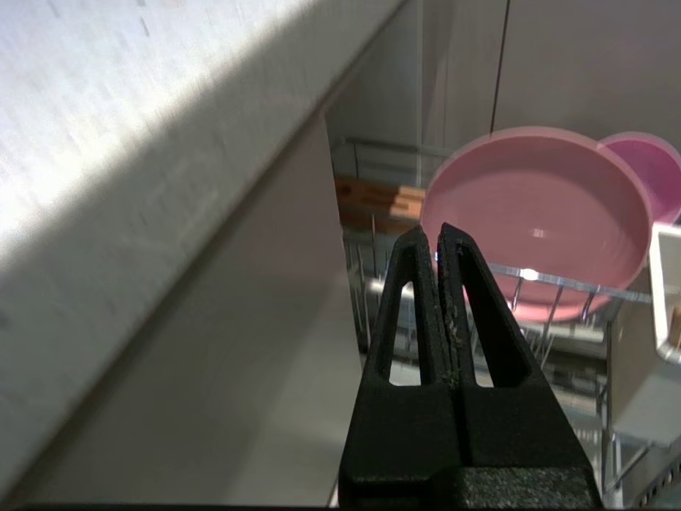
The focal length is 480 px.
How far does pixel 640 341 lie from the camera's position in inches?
16.48

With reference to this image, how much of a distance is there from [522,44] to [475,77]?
6.8 centimetres

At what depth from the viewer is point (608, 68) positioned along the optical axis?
513mm

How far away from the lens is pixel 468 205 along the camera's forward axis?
18.85 inches

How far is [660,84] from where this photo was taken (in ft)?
1.65

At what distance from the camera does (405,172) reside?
2.160ft

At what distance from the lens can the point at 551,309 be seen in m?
0.46

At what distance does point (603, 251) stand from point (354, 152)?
35.0cm

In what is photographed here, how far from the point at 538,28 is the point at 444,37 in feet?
0.35

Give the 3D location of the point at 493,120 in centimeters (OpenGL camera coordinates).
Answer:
(20.2, 17.7, -61.0)

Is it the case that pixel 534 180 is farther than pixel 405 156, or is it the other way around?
pixel 405 156

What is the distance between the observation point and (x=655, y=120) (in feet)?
1.74

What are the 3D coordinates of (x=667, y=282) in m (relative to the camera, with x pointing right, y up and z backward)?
(0.323, -0.027, -0.437)

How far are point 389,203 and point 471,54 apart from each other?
0.713 ft

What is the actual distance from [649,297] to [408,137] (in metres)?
0.35

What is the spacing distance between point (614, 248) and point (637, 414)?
167 millimetres

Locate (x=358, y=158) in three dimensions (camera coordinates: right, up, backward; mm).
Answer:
(26, 135, -666)

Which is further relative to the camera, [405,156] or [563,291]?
[405,156]

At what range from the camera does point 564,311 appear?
1.497 ft

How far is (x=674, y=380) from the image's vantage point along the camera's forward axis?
38.0cm

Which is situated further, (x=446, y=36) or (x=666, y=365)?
(x=446, y=36)
